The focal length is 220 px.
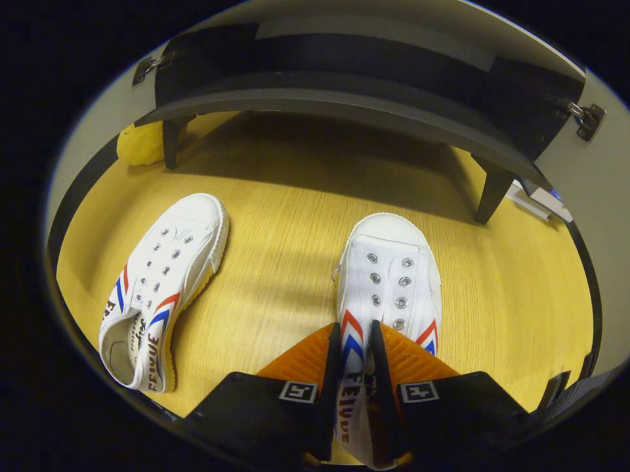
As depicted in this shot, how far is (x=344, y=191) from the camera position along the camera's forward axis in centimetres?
22.2

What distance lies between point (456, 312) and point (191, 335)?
9.05 inches

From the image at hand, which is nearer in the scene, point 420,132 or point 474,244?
point 420,132

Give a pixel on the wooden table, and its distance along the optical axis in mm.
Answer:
(276, 189), 217 mm

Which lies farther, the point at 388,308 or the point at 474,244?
the point at 474,244

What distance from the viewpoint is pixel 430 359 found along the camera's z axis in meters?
0.08

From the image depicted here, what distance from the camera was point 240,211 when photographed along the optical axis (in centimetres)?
19.8

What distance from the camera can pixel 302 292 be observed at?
157mm

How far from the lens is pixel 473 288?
16.0 cm

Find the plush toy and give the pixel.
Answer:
(138, 140)

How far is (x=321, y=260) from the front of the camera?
0.569 feet

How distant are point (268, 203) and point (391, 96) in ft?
0.56

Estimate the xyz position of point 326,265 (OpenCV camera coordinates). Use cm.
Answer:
(0.9, 2.8, 17.1)

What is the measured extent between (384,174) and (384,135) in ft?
0.45

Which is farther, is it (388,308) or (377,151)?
(377,151)

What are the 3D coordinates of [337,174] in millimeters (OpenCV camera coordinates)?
(25, -82, 237)

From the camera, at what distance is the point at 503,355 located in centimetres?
11.1

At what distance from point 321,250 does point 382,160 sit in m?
0.18

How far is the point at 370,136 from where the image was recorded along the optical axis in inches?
11.96

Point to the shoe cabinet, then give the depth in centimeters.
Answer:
(329, 98), 12.8 centimeters
